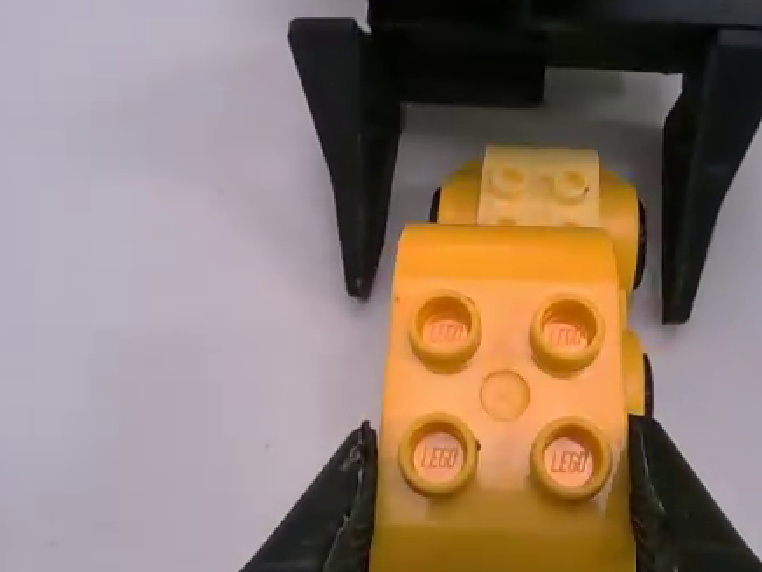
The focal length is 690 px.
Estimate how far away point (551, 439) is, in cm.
8.4
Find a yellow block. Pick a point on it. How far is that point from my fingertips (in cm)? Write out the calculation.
Where the fingertips would meet: at (472, 468), depth ≈ 9.5 cm
Yellow block: at (502, 536), depth ≈ 8.1 cm
Ahead = object depth − fingertip depth = 8.1 − 9.5 = -1.4 cm
Right of the fingertips ≈ 0.3 cm
Down from the fingertips ≈ 0.3 cm
Total distance = √(ahead² + right² + down²) = √((-1.4)² + 0.3² + 0.3²) = 1.5 cm
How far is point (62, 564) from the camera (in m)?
0.170
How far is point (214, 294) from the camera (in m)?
0.212
